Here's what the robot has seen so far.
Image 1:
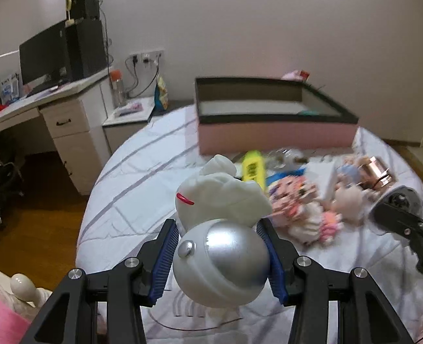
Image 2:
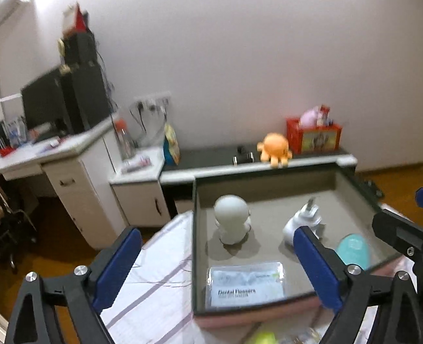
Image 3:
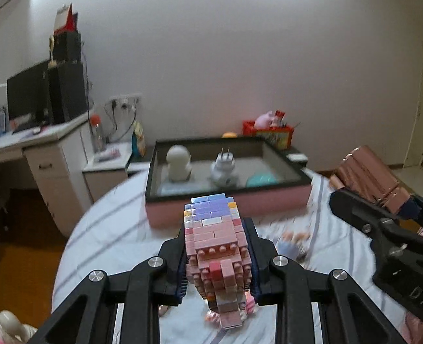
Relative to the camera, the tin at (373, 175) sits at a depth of 3.8in.
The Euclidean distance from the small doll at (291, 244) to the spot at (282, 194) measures 4.4in.
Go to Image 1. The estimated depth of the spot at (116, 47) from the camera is 42.4in.
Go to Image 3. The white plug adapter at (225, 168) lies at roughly 14.9in from the camera.
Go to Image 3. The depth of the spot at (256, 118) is 57.2in.
